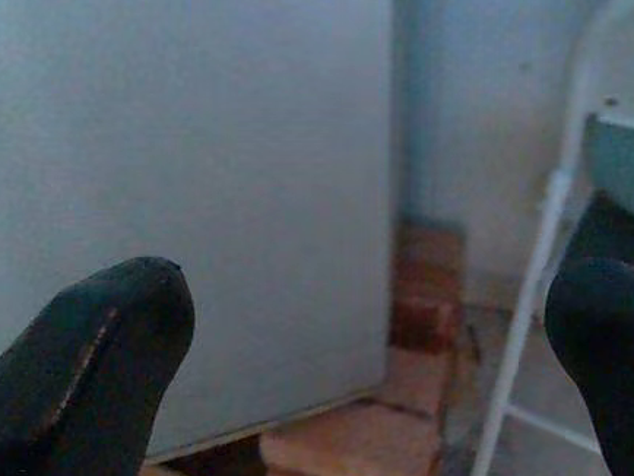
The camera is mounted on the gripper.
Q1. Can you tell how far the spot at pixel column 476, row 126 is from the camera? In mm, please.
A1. 973 mm

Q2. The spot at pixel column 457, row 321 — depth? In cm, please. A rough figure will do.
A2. 103 cm

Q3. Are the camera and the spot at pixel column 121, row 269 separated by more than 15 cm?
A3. no

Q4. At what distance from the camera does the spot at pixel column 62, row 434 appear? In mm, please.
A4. 64 mm

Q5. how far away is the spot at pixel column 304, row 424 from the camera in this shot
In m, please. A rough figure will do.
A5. 0.79 m

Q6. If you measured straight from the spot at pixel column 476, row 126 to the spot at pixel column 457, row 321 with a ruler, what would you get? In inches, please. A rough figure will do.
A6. 13 in

